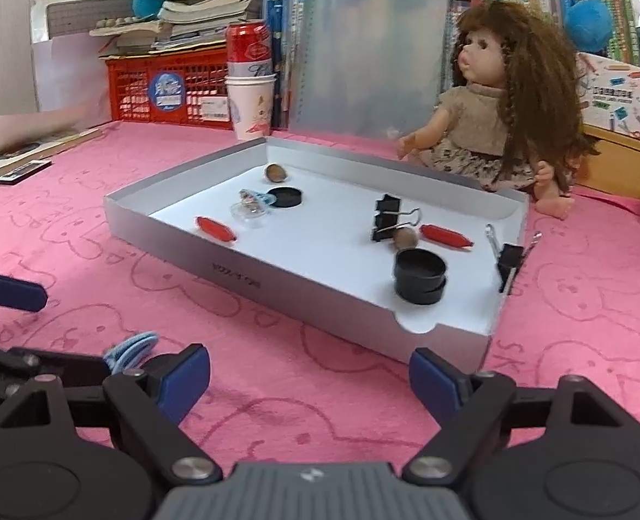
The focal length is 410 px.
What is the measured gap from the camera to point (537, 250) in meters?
0.318

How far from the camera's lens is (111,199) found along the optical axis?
0.304 m

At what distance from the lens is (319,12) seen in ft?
1.763

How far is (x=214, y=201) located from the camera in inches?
14.65

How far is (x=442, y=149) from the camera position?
45.9 centimetres

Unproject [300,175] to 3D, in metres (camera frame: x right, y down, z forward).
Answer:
(-0.022, -0.091, 0.434)

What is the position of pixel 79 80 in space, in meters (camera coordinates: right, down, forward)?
(-0.498, -0.371, 0.677)

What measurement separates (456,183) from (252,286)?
0.768ft

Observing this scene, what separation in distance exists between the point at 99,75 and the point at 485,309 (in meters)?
0.859

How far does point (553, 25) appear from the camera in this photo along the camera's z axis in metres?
0.339

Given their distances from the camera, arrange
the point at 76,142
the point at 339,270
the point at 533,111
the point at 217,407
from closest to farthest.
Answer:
1. the point at 217,407
2. the point at 339,270
3. the point at 533,111
4. the point at 76,142

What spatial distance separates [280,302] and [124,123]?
0.693 m

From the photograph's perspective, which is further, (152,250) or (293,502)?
(152,250)

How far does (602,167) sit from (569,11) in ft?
0.701

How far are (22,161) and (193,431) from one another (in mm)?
577

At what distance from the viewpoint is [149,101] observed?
2.355 feet

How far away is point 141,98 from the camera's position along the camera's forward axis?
2.380 feet

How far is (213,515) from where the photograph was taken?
0.151 ft

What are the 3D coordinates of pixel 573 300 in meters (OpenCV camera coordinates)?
(0.185, 0.030, 0.255)

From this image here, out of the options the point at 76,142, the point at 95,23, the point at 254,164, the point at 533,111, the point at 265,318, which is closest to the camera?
the point at 265,318

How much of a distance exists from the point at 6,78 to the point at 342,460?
0.816 m

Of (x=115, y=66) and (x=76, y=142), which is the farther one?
(x=115, y=66)

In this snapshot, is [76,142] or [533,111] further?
[76,142]
